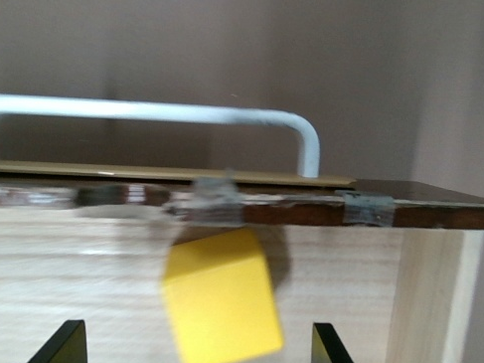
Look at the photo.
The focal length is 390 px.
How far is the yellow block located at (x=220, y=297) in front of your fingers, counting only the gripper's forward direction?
2.6 cm forward.
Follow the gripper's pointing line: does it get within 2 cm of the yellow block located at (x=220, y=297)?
Yes
